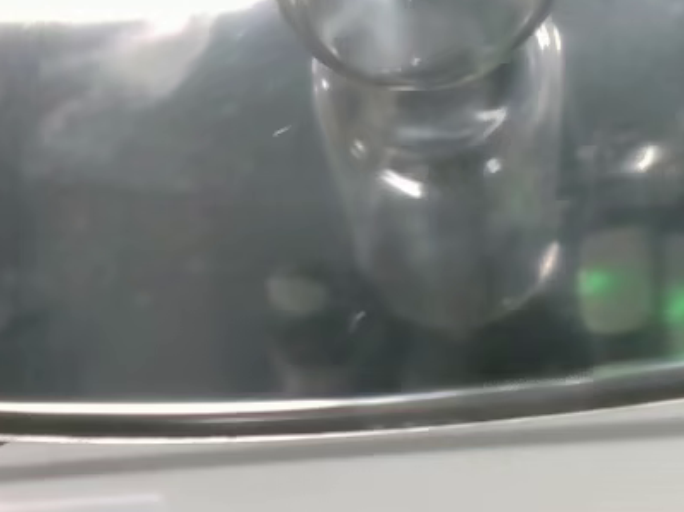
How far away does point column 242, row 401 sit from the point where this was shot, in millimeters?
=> Close to 175 mm.
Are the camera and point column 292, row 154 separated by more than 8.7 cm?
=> Yes
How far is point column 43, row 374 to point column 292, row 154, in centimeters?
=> ~6.0 cm
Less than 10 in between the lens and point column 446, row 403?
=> Yes
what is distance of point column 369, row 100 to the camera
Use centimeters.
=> Somewhere near 19.3 cm.
